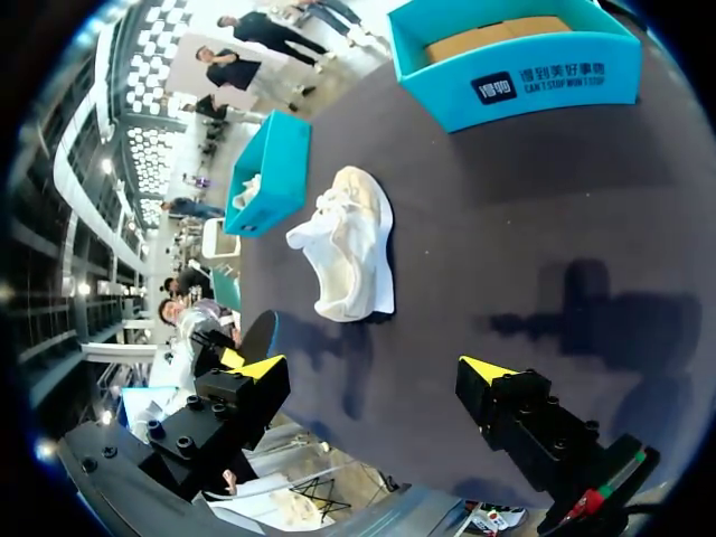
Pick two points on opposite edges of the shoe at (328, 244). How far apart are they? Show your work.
True size ≈ 15.8 cm
Endpoints: (289, 245), (386, 243)
Apparent size = sqrt((386 - 289)^2 + (245 - 243)^2) = 97 px
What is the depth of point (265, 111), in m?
3.39
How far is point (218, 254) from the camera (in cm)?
213.4
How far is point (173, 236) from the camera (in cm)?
473.6
